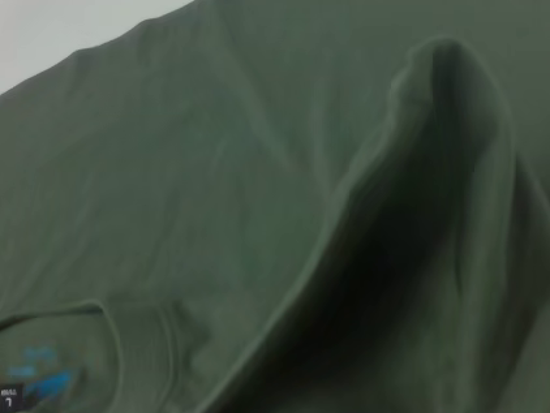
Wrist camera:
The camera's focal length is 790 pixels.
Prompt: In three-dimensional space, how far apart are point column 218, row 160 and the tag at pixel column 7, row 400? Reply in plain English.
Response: Straight-line distance, point column 218, row 160 to the tag at pixel column 7, row 400: 16.0 centimeters.

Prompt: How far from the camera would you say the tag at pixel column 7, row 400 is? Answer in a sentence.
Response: Looking through the camera, the tag at pixel column 7, row 400 is about 38.4 centimeters away.

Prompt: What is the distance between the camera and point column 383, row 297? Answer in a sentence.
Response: The estimated depth of point column 383, row 297 from the camera is 29.2 centimeters.

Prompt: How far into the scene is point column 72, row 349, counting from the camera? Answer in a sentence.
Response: The range from the camera to point column 72, row 349 is 38.2 centimeters.

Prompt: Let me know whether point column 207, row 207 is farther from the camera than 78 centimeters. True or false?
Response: False.

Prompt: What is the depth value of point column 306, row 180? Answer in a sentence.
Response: Point column 306, row 180 sits 36.9 centimeters from the camera.

